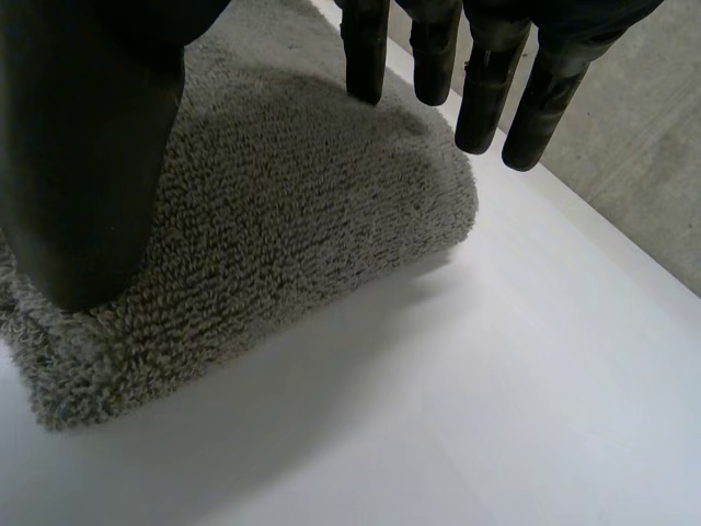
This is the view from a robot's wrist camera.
Is the point at (322, 399) farther from the camera than the point at (487, 263), or is it the other way around?
point at (487, 263)
From where the camera stands, is the point at (641, 159) or the point at (624, 340) closer?
point at (624, 340)
Next, the distance between the point at (579, 443) and the point at (624, 340). Answer in meters. Roughly is fine. Leave out the unit.
0.14
For this photo, is the point at (526, 248) or the point at (694, 185) closer to the camera?
point at (526, 248)
How far is the point at (579, 443) from where the picture was taken? Answer in meters. Roughly is fine. Leave out the unit.
0.19
